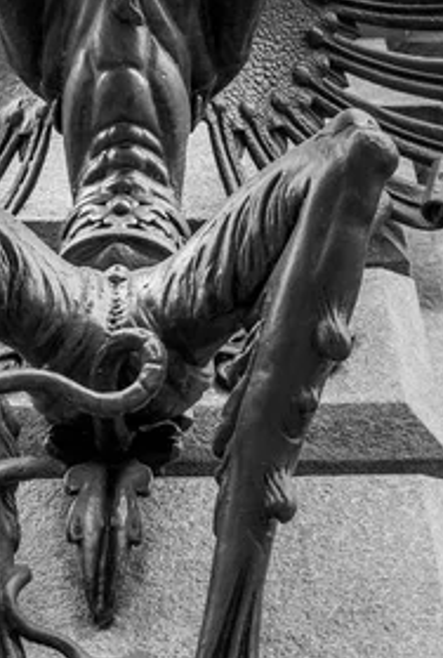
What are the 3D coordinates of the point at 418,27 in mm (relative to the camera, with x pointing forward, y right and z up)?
(3488, 398, 608)

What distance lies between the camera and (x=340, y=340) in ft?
7.75

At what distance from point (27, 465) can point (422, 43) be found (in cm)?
325

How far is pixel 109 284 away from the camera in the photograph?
2812 millimetres

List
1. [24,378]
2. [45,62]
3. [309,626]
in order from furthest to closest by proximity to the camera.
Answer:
[45,62], [309,626], [24,378]

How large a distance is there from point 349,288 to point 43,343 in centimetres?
54

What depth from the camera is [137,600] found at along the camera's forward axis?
284 cm

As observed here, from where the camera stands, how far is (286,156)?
99.5 inches

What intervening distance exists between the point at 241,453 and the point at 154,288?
0.39 meters

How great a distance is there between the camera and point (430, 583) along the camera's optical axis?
290 cm

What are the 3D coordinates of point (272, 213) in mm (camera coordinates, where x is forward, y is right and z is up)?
(2468, 72, 164)

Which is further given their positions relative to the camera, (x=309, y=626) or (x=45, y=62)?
(x=45, y=62)

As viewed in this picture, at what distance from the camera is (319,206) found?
7.79 ft

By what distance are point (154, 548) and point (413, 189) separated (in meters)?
0.94

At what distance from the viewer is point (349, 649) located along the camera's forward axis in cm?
275

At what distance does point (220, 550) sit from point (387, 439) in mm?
890

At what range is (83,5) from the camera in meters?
3.26

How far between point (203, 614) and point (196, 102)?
4.00 ft

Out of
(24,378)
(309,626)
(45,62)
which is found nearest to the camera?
(24,378)

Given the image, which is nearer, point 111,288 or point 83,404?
point 83,404

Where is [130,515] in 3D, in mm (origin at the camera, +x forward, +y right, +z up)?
(2858, -149, -304)

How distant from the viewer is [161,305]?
2682 mm

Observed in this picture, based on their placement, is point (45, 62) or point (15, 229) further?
point (45, 62)
